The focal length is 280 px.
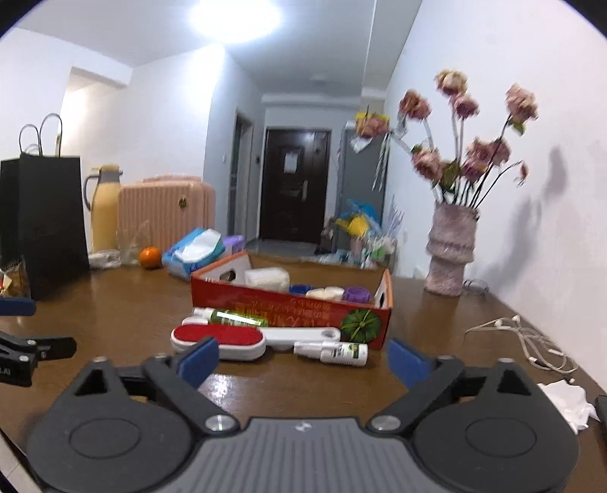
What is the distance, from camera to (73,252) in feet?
1.825

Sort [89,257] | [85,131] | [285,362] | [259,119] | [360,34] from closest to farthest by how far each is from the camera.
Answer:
[285,362], [89,257], [360,34], [85,131], [259,119]

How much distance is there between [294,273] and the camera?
0.641m

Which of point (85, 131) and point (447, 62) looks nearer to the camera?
point (447, 62)

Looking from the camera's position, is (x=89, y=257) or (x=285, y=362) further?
(x=89, y=257)

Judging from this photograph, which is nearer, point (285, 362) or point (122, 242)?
point (285, 362)

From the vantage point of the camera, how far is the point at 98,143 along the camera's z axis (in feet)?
8.850

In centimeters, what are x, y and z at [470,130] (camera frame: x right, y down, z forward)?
(66.8, -57.7, 88.6)

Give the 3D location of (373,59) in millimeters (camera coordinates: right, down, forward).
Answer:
(754, -2345, 2358)

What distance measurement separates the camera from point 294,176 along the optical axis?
480.1 centimetres

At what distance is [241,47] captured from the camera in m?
2.471

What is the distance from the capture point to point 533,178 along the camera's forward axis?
1.698 ft

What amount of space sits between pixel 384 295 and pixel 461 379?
0.418m

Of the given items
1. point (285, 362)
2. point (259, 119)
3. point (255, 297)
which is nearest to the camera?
point (285, 362)

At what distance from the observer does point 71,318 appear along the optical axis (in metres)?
0.378

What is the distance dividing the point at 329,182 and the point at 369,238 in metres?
2.824

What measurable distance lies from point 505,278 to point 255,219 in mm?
4622

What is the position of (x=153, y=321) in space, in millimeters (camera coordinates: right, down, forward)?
(-257, 80, 425)

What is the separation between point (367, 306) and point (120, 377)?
0.353 meters

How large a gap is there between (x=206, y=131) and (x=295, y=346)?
2.981 meters

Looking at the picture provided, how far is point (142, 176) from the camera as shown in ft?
9.153

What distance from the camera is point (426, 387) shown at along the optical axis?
0.231 feet

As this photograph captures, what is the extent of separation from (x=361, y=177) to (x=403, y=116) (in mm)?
1046
